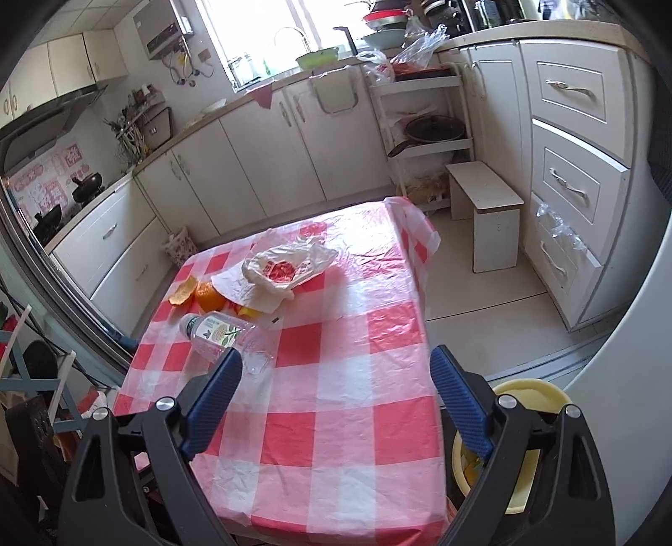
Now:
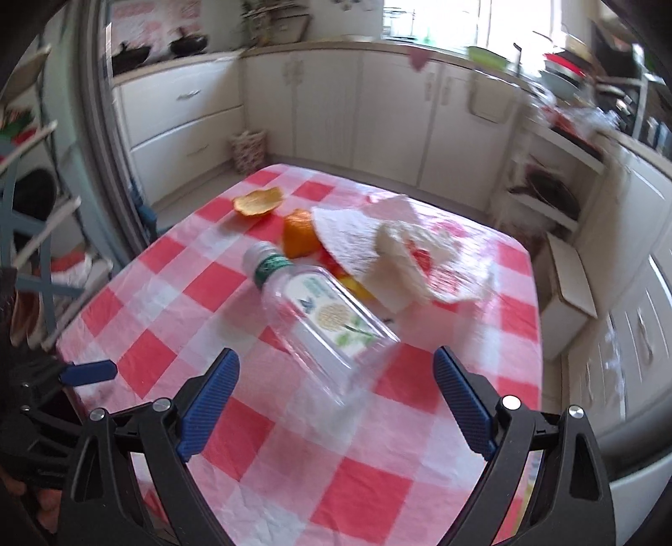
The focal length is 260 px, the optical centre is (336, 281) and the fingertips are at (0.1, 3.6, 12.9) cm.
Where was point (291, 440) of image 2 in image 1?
[237, 417]
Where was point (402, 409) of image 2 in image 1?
[296, 368]
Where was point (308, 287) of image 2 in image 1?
[207, 325]
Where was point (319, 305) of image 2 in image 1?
[212, 331]
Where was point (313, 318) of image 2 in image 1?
[211, 339]
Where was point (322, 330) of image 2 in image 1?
[215, 342]
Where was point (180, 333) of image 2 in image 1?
[168, 392]
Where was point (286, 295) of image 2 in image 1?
[196, 335]
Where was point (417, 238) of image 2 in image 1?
[272, 257]
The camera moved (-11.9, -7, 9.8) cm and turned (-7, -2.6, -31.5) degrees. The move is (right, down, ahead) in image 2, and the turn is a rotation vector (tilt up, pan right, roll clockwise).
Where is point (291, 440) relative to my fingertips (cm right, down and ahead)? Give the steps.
Same point in image 1: (237, 417)
Lens distortion: too large to triangulate
Depth: about 15.8 cm
Right of the camera: about -3.2 cm
Down from the camera: about 11.4 cm
Offset = (right, down, depth) - fingertips = (-3.2, 11.4, 15.8) - (0.1, 3.6, 12.9) = (-3.3, 7.8, 2.9) cm
Between the fingers? no
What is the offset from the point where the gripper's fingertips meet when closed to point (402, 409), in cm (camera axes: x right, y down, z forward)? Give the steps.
Same point in image 1: (296, 368)
Lens distortion: too large to triangulate
Depth: about 17.9 cm
Right of the camera: about 5.2 cm
Down from the camera: about 10.0 cm
Offset = (right, down, depth) - fingertips = (5.2, 10.0, 17.9) - (0.1, 3.6, 12.9) = (5.1, 6.4, 5.0) cm
Between the fingers? no
